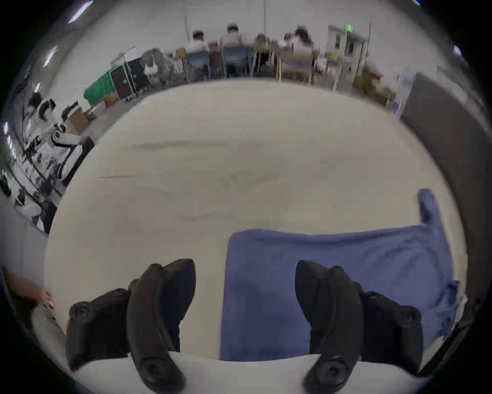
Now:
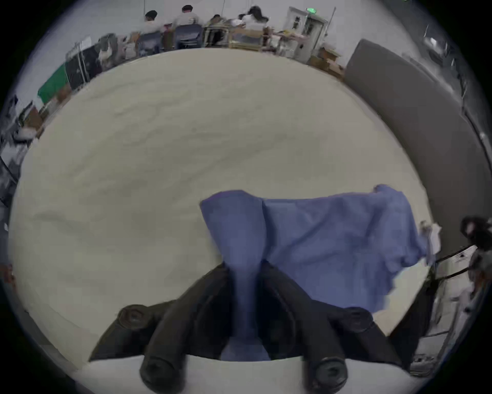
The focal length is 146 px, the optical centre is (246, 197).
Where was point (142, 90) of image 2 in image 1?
[212, 153]
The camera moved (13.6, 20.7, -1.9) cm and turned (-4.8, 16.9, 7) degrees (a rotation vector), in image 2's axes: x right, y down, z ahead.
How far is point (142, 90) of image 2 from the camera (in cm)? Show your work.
Same point in image 1: (212, 153)
Lens distortion: too large to triangulate
Estimated depth ~ 27.1 cm
